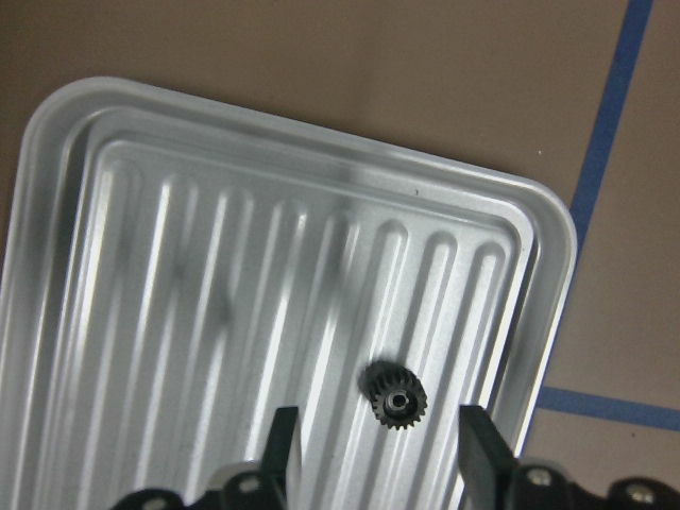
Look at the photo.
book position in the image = Book not visible.
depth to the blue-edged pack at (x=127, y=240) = Blue-edged pack not visible.
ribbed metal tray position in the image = (x=318, y=133)
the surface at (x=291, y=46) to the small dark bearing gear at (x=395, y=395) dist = 13.6 centimeters.
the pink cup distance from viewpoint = Not visible.
